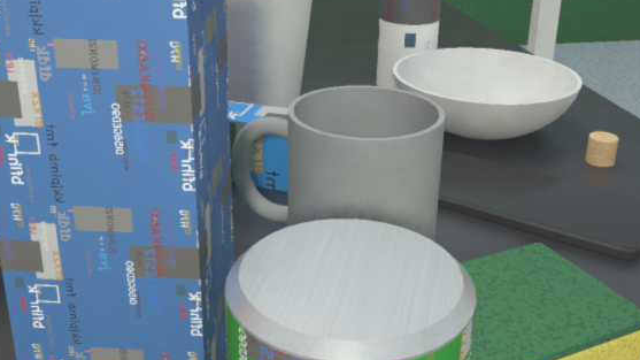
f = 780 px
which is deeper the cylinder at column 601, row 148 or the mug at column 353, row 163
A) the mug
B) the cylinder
B
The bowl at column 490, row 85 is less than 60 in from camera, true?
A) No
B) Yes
B
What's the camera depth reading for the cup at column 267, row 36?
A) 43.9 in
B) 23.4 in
B
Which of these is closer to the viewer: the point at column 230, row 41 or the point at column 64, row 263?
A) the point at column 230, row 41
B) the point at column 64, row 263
B
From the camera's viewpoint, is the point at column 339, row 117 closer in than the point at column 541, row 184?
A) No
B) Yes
B
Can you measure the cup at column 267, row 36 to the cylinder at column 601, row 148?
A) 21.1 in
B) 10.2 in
B
